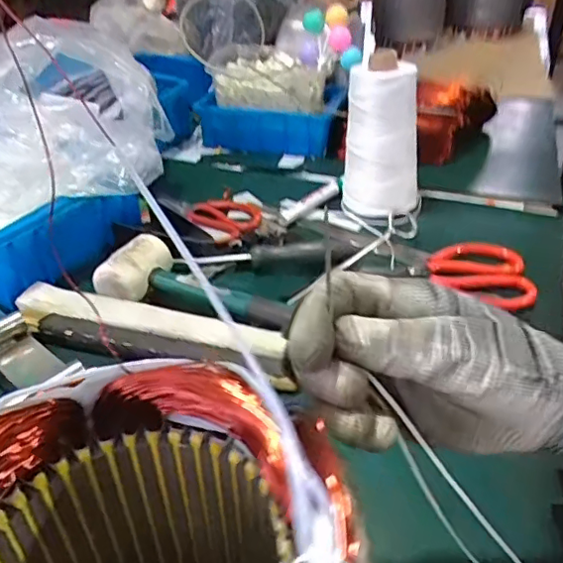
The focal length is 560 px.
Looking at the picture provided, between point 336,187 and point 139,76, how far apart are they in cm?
26.0

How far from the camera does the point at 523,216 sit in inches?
25.71

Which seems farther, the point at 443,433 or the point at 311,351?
the point at 443,433

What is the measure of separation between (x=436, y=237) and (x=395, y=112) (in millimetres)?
194

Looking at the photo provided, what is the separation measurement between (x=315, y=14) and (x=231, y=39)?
15.5 centimetres

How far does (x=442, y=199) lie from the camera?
67.3cm

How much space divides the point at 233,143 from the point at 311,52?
6.32 inches

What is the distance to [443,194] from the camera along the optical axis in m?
0.68

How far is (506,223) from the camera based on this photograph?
2.172 feet

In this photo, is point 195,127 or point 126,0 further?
point 126,0

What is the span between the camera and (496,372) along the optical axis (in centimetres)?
21.6

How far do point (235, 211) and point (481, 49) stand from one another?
91.0cm

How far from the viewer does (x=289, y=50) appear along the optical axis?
0.87 metres

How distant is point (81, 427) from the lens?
0.741 feet

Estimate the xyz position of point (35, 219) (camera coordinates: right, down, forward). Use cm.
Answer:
(-22.4, -5.6, 51.3)

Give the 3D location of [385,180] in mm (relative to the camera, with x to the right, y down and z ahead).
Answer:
(115, -111, 624)

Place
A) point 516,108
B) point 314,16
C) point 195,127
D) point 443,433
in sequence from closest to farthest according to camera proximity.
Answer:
point 443,433 → point 314,16 → point 195,127 → point 516,108

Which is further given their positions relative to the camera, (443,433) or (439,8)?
(439,8)

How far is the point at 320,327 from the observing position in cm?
21.3

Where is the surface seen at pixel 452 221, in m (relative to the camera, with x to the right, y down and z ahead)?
(0.206, -0.072, 0.680)

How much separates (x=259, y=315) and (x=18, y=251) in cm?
22.9

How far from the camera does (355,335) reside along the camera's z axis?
0.720 feet

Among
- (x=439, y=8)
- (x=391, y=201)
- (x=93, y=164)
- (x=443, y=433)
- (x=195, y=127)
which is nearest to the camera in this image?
(x=443, y=433)
